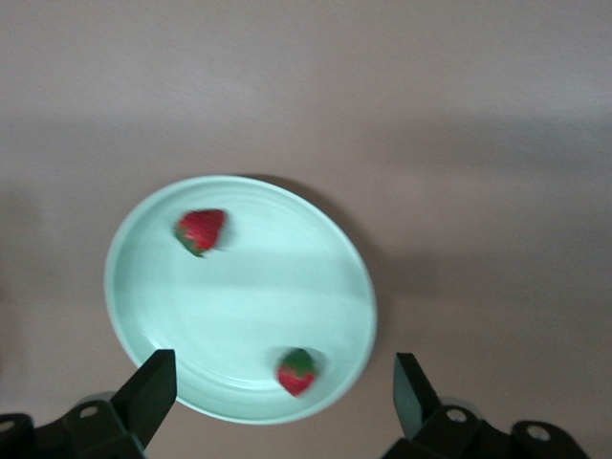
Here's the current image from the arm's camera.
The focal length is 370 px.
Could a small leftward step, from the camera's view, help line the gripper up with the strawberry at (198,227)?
yes
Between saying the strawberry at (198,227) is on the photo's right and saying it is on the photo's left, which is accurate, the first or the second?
the second
